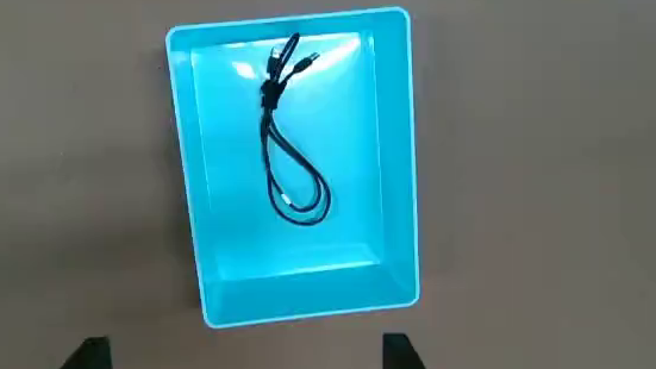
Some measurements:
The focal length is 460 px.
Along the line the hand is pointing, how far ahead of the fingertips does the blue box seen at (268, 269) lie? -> 43.1 cm
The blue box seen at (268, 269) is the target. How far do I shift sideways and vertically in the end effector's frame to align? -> left by 0.4 cm, down by 11.6 cm
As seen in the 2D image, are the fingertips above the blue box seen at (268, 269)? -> no
